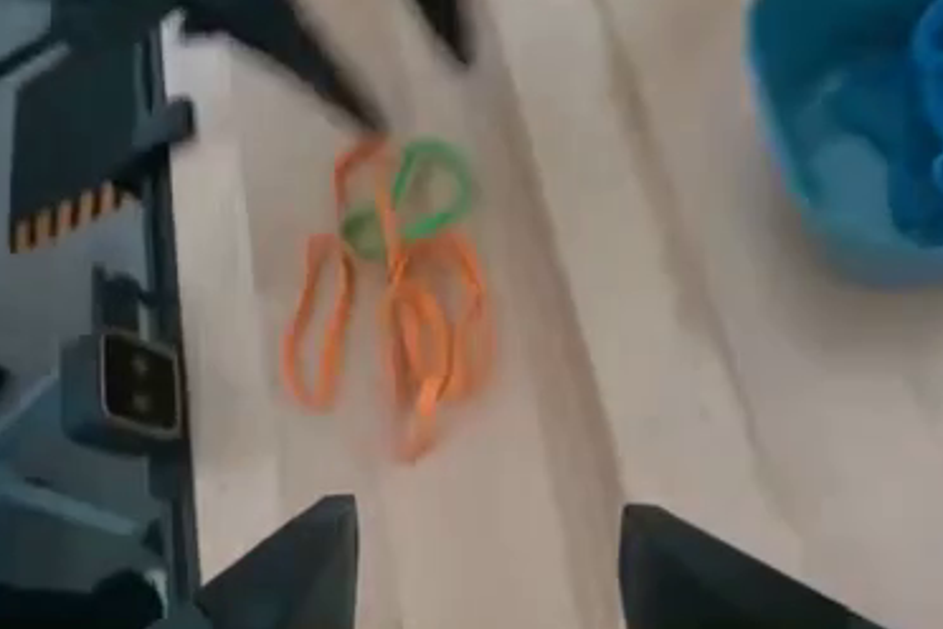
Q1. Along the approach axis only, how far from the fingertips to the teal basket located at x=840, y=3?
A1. Around 193 millimeters

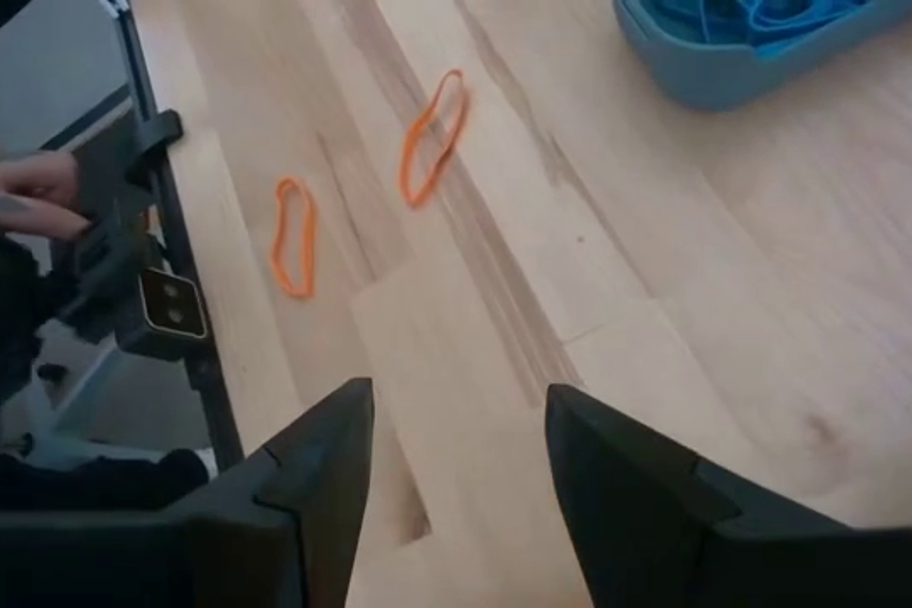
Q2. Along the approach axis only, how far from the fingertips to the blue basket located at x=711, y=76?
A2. Around 153 millimeters

